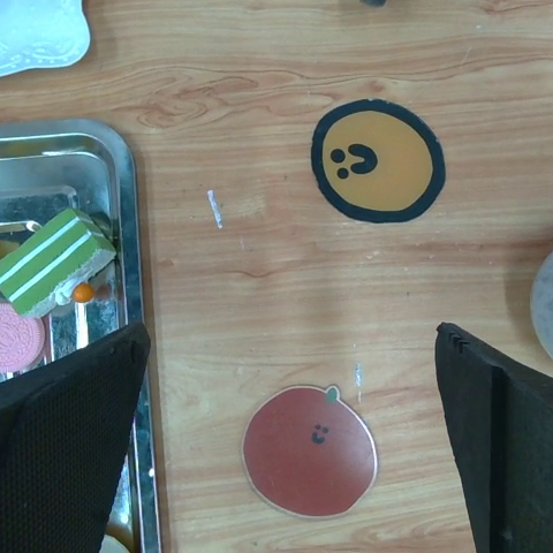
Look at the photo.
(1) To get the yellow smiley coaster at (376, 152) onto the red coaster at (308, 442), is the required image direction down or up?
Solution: down
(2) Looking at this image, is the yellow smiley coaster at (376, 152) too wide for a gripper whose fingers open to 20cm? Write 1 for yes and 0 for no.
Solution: 0
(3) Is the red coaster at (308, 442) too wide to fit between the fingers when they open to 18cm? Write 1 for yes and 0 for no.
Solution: 0
